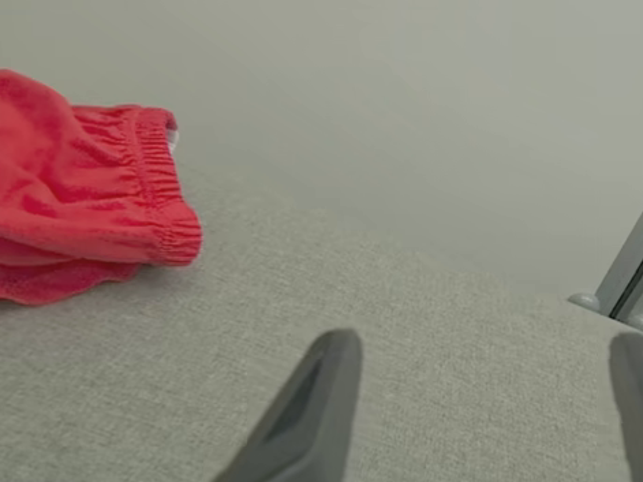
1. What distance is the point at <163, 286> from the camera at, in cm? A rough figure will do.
That's 32 centimeters.
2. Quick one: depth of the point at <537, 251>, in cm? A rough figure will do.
It's 70 centimeters away.
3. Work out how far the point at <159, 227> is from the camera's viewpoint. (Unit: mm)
I'd say 297 millimeters.
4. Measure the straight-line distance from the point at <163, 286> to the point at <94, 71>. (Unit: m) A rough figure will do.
Somewhere around 0.50 meters.
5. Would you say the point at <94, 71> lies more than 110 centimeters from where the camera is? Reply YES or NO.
NO
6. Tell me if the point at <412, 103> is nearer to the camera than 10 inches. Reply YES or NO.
NO
